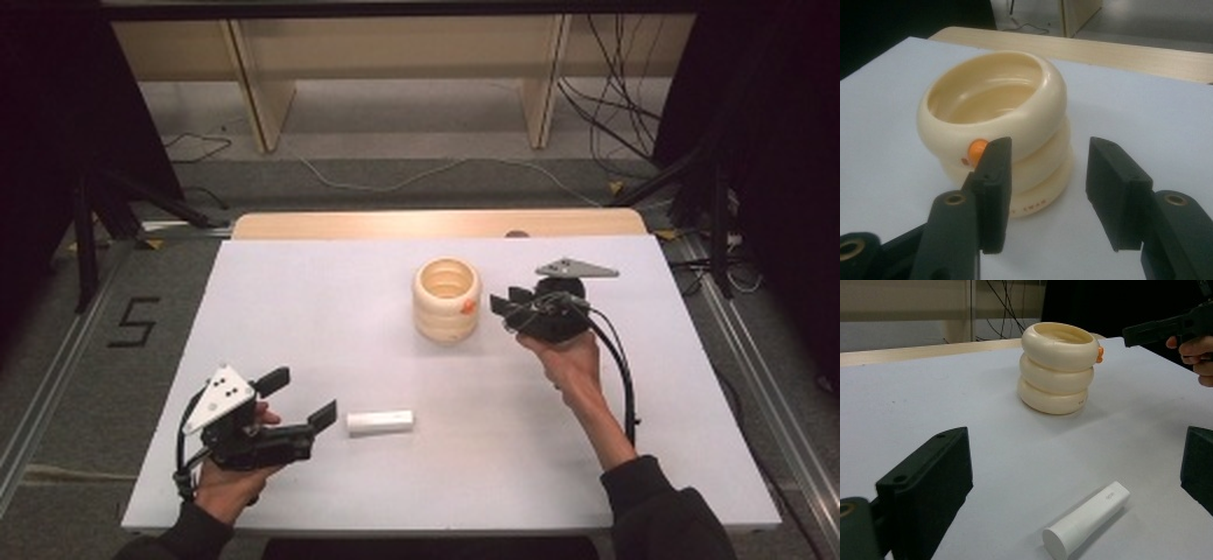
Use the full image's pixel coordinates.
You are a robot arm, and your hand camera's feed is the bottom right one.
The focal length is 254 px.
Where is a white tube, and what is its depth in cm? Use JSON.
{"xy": [1086, 519], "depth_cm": 19.8}
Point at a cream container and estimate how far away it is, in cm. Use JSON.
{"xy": [1058, 368], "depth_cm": 29.8}
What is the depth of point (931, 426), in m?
0.28
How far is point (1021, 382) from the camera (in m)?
0.34
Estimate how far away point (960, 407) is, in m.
0.32
